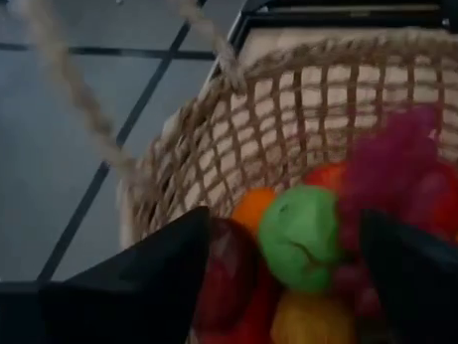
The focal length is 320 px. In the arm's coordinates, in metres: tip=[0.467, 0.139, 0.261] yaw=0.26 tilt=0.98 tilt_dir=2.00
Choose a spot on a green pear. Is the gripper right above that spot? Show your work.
Green pear: at (297, 234)
Spot straight below the gripper: (328, 306)
Gap right in the picture ≈ -0.013 m
Gap up in the picture ≈ 0.041 m
Picture right, in the arm's axes = (cos(yaw), sin(yaw)) = (cos(0.26), sin(0.26)) = (0.966, 0.257)
Picture up, in the arm's axes = (-sin(yaw), cos(yaw)) = (-0.257, 0.966)
Move = gap right * picture right + gap up * picture up = -0.013 * (0.966, 0.257) + 0.041 * (-0.257, 0.966) = (-0.023, 0.036) m
Target = tip + move = (0.467, 0.139) + (-0.023, 0.036) = (0.444, 0.175) m
Length of the move = sqrt((-0.023)^2 + 0.036^2) = 0.043 m
Lined up (within 0.02 m)? 0.043 >= 0.02, so no
